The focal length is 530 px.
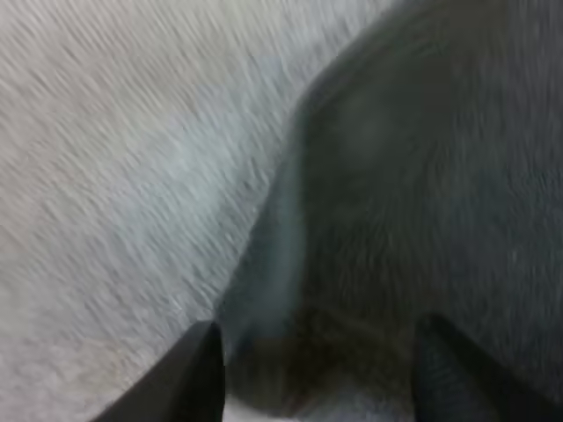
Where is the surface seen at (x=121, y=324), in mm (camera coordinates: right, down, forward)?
(-40, 24, 126)

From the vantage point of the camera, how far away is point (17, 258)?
12.3 centimetres

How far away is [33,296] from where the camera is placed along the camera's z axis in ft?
0.406

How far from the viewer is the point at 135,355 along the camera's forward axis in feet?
0.415

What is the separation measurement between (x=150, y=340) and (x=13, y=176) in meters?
0.049

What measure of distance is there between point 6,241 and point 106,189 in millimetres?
25

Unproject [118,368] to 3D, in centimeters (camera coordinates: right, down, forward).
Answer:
(-4.1, 3.5, 12.6)

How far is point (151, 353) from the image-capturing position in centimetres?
12.7

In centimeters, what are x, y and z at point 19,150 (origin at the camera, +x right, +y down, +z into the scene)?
(-6.2, -1.6, 12.3)

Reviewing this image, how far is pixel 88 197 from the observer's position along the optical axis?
125 millimetres

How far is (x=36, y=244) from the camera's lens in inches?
4.87

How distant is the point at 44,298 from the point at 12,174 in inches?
1.15

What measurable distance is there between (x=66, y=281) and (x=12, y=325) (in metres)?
0.015

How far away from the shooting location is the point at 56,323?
4.89 inches

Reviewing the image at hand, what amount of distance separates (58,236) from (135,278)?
0.065 feet

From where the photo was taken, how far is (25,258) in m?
0.123

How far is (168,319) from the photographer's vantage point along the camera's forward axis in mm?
127
